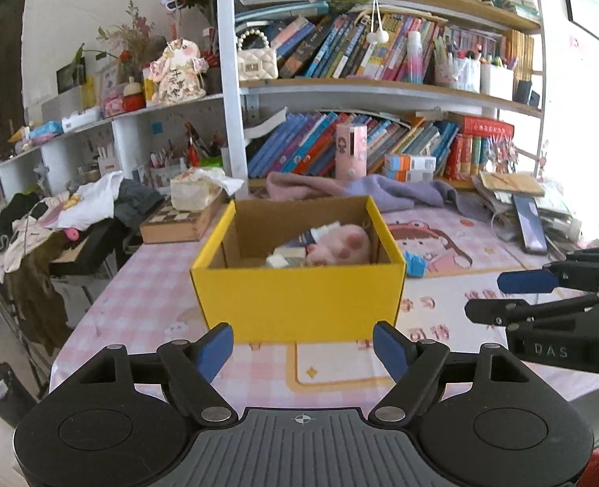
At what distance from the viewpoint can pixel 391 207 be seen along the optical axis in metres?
0.70

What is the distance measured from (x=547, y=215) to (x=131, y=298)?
937 mm

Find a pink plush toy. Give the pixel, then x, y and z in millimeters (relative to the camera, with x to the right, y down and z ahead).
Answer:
[343,248], at (66, 7, 439)

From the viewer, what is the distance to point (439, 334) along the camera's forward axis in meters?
0.35

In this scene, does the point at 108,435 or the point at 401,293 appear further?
the point at 401,293

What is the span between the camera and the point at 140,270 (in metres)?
0.52

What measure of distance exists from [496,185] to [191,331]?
0.74 m

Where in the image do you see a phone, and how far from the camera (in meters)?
(530, 227), 0.528 meters

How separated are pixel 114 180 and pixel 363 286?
0.73 meters

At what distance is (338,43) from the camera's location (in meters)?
0.66

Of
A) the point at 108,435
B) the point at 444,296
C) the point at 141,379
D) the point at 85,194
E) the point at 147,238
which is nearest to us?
the point at 108,435

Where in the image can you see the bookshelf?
(382, 93)

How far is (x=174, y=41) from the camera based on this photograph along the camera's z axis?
573 millimetres

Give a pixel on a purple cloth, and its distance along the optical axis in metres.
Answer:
(382, 192), 0.690 metres

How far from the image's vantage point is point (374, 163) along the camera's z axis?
0.81 m

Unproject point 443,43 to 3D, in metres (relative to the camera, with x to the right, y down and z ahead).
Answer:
(0.381, -0.541, 0.590)

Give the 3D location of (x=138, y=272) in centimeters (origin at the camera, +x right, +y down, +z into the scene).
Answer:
(-31.1, 5.4, 51.1)

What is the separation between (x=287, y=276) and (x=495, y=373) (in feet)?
0.80

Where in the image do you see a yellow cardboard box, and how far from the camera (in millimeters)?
(299, 295), 316 millimeters

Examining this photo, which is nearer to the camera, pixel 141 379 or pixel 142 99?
pixel 141 379

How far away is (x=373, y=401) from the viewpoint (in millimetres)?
278

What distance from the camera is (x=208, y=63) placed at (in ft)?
2.21
